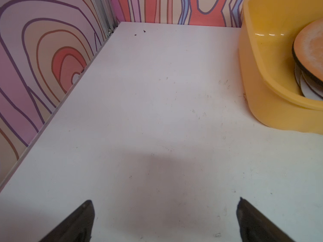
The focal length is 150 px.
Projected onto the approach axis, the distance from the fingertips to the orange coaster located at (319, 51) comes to 19.7 cm.
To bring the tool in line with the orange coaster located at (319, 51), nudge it right.
